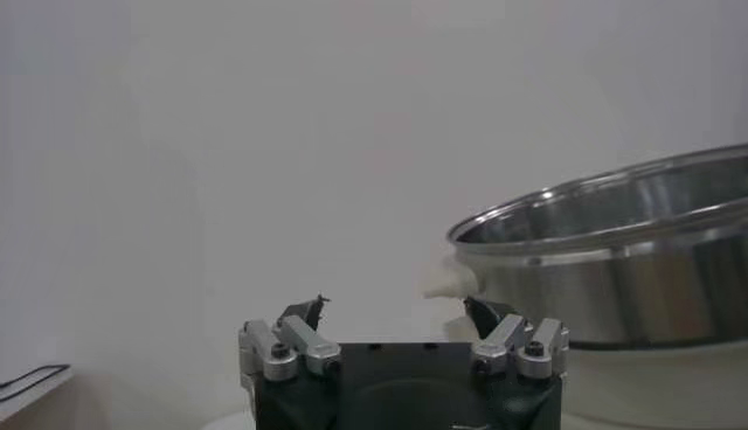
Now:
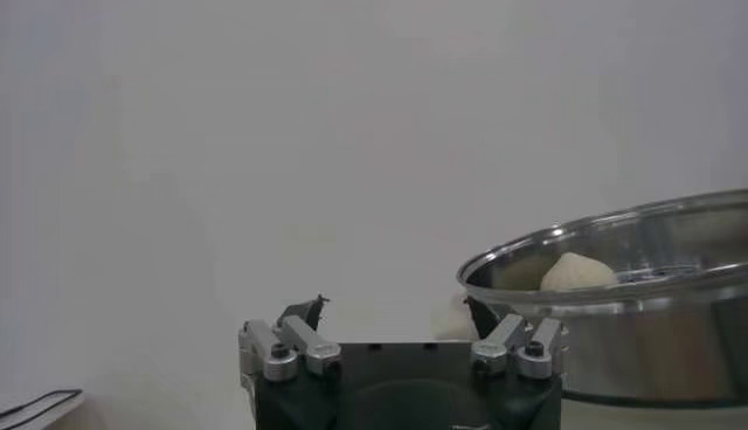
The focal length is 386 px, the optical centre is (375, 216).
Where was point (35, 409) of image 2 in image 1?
[22, 384]
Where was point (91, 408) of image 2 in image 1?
[82, 383]
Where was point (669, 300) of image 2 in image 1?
[654, 244]
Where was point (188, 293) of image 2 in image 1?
[177, 266]
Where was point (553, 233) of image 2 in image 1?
[543, 196]
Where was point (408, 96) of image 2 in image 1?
[396, 61]
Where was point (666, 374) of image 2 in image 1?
[650, 317]
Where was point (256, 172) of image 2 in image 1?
[242, 142]
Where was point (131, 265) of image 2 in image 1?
[118, 239]
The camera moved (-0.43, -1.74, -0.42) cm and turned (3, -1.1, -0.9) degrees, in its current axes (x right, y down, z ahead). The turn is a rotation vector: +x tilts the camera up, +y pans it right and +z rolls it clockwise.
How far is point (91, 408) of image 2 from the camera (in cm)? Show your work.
In image 1: (82, 383)
Lens distortion: small
Corrected for the turn = (82, 383) rotated by (-3, 1.1, 0.9) degrees = (84, 400)
Disparity in y = 400 - 408 = -8 px, too small to triangulate
Depth: about 62.7 cm
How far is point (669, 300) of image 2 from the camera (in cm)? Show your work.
In image 1: (654, 244)
Lens distortion: small
Corrected for the turn = (654, 244) rotated by (-3, 1.1, 0.9) degrees = (666, 269)
Disparity in y = 269 - 300 = -31 px
Pixels from centre = 269 - 216 = 53 px
Depth = (focal length * move down - pixels from centre * move ahead) / disparity = (386 * (-1.74) - 53 * (-0.42)) / (-31) = (-671.64 - (-22.26)) / (-31) = -649.38 / (-31) = 20.9 cm
